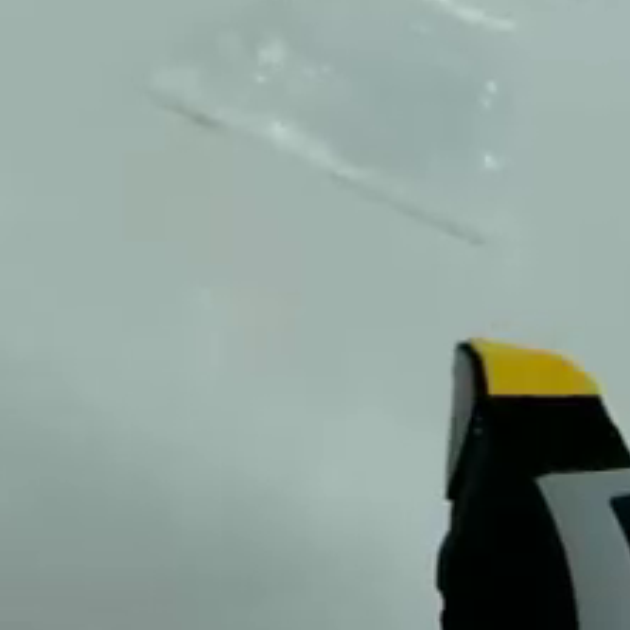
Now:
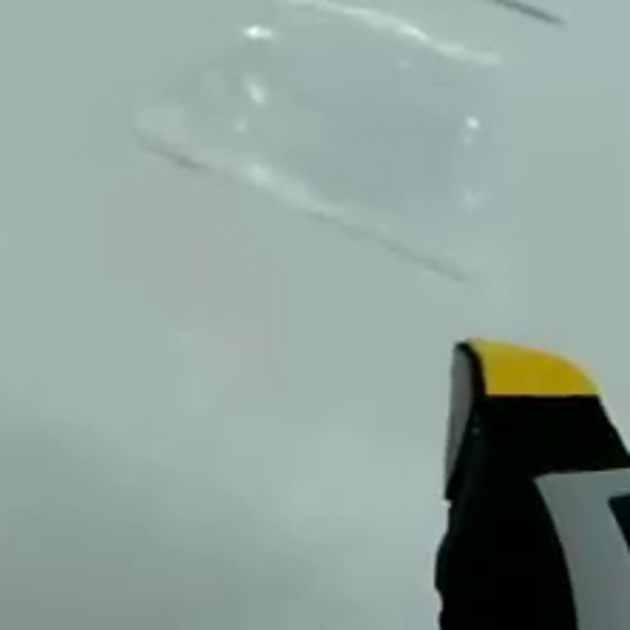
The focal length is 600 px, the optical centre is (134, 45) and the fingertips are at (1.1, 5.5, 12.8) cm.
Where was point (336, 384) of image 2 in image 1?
[351, 352]
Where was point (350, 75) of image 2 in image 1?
[369, 37]
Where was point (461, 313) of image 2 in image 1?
[476, 277]
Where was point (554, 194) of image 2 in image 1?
[571, 162]
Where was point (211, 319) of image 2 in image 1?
[227, 284]
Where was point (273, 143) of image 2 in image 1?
[293, 103]
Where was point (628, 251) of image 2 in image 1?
out of view
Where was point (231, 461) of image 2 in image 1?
[243, 436]
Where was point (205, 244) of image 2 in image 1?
[222, 205]
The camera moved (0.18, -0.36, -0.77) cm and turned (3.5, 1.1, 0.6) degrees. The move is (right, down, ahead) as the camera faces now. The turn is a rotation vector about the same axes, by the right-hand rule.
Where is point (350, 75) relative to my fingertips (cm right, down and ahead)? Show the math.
Match in image 1: (369, 37)
Lens distortion: too large to triangulate
Depth ≈ 34.4 cm
Right of the camera ≈ 13.0 cm
Down from the camera ≈ 1.8 cm
Offset = (right, down, depth) - fingertips = (13.0, 1.8, 34.4) - (1.1, 5.5, 12.8) = (11.9, -3.7, 21.6) cm
If I closed now, would that point be between the fingertips? no
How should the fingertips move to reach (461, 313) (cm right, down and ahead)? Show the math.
Match in image 1: (476, 277)
Lens distortion: too large to triangulate
Depth ≈ 20.0 cm
Right of the camera ≈ 13.3 cm
Down from the camera ≈ 10.9 cm
Offset = (right, down, depth) - fingertips = (13.3, 10.9, 20.0) - (1.1, 5.5, 12.8) = (12.2, 5.4, 7.2) cm
If I closed now, would that point be between the fingertips? no
